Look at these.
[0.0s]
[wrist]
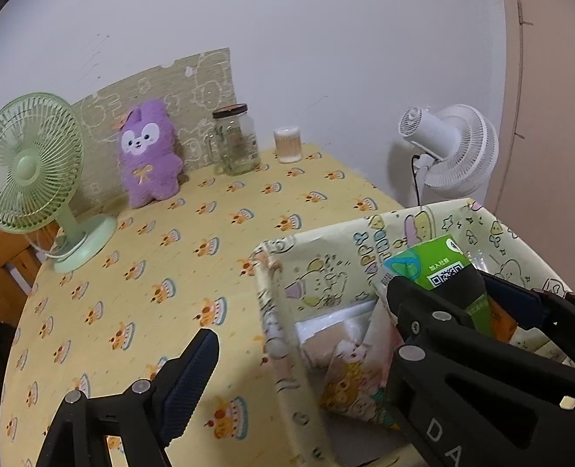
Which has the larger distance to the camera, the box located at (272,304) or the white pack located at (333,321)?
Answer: The white pack
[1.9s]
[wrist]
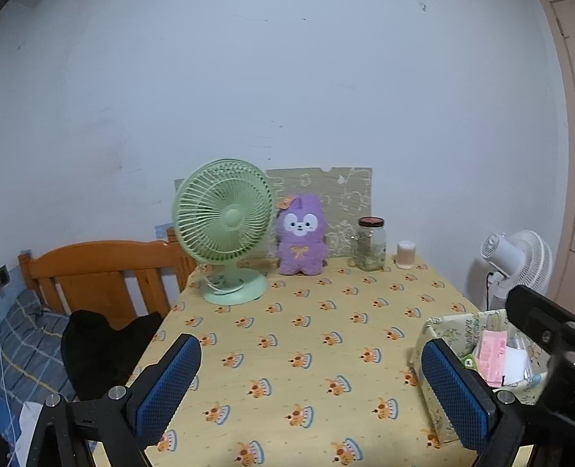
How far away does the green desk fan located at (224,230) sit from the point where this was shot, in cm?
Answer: 50.4 cm
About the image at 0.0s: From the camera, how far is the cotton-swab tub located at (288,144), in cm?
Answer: 53.9 cm
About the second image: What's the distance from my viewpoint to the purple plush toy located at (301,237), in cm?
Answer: 70.4 cm
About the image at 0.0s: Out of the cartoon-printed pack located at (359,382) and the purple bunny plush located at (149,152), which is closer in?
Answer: The cartoon-printed pack
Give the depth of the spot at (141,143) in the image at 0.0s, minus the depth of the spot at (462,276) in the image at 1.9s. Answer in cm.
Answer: -40.0 cm
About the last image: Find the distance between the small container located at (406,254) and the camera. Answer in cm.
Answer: 70.0 cm
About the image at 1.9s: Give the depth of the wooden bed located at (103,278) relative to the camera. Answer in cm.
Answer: 79.8 cm
